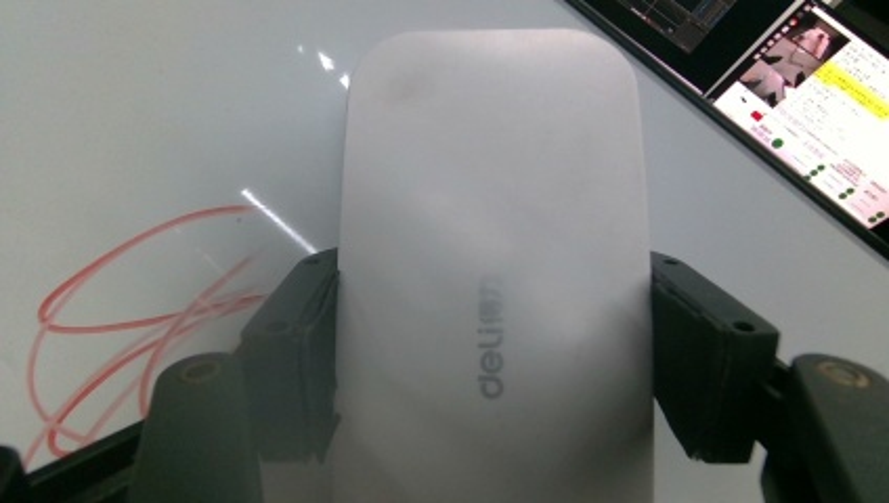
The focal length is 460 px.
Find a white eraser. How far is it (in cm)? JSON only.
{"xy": [493, 260], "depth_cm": 8.5}
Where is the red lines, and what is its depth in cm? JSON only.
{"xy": [114, 327], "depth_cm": 11.9}
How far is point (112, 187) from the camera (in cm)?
12.3
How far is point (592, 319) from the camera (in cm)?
8.4
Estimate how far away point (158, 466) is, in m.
0.049
